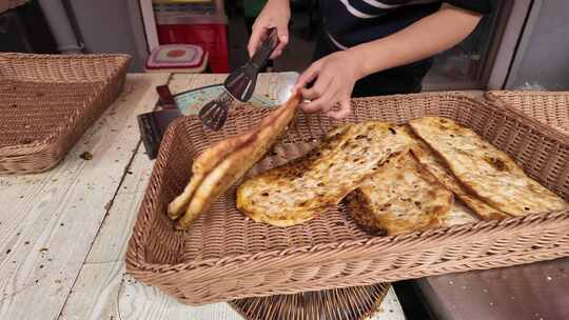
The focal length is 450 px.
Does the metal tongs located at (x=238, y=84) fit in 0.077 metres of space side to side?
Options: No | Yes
Yes
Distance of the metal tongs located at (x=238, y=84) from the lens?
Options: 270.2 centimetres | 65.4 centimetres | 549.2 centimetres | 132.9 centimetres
65.4 centimetres
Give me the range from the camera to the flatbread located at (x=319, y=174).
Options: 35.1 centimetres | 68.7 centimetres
68.7 centimetres
